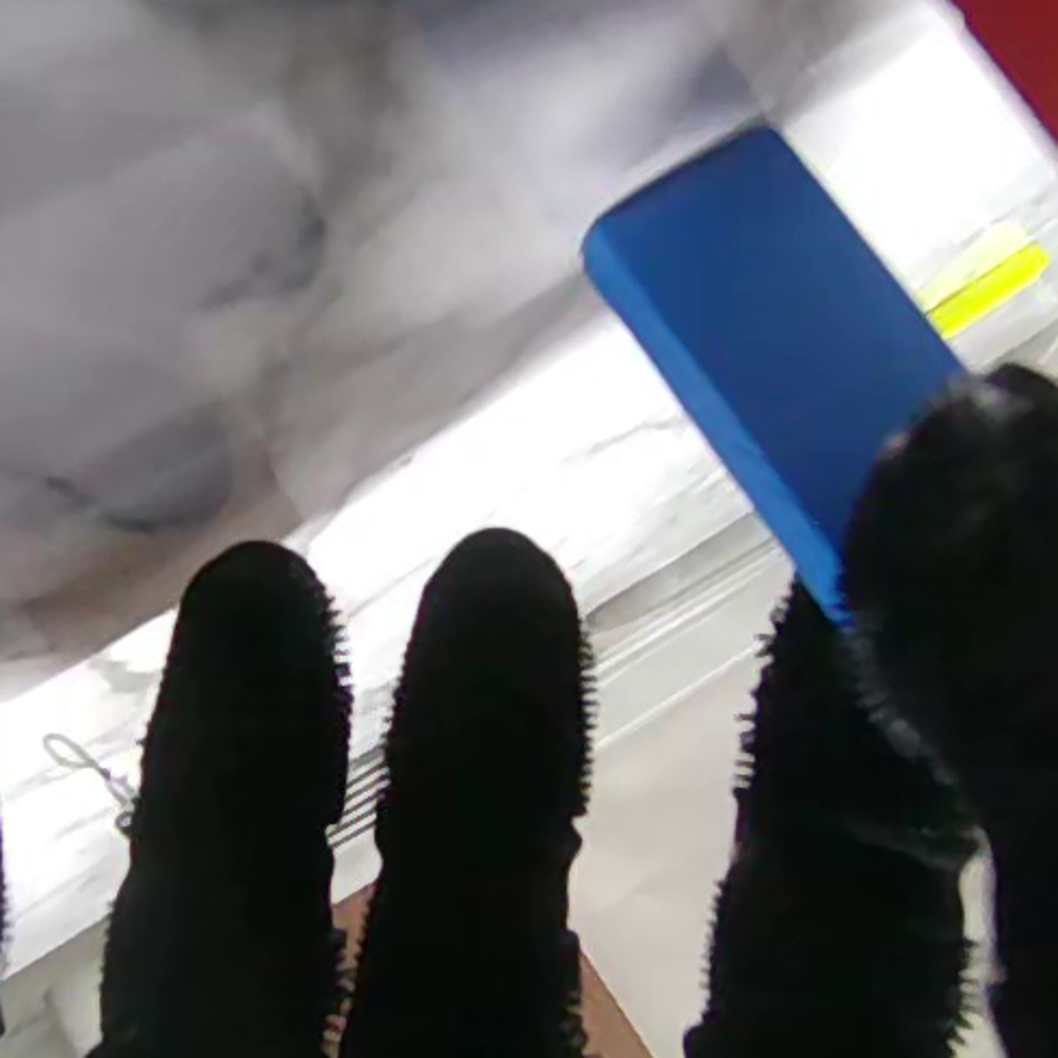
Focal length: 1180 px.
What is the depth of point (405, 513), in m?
0.163
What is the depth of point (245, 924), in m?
0.109
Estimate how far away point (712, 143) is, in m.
0.101
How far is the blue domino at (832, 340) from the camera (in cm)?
10.1
